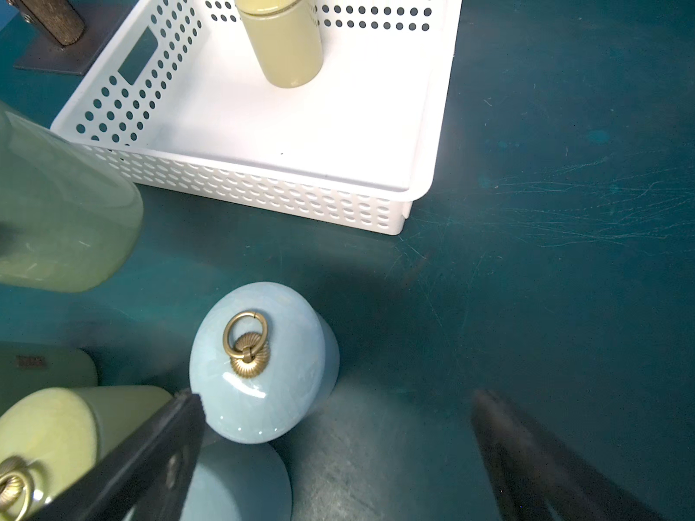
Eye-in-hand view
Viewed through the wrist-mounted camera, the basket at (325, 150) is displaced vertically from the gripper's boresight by 33 millimetres up.
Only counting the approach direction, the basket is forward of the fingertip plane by 273 millimetres.
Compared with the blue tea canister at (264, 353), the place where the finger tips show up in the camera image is lower.
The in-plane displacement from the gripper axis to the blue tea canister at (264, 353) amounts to 39 millimetres to the left and 33 millimetres down.
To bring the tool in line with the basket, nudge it left.
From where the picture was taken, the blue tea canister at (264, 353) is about 161 millimetres away.
